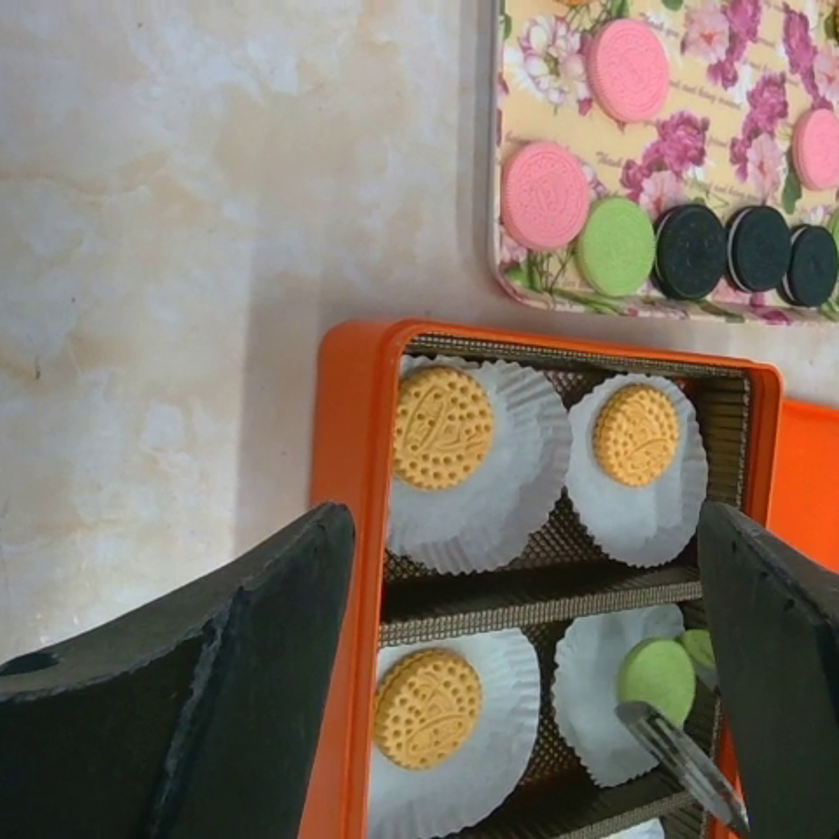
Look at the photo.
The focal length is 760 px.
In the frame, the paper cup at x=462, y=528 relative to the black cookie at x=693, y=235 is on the left.
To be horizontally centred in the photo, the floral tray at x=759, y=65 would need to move left.
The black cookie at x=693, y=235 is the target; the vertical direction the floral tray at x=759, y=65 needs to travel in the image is down.
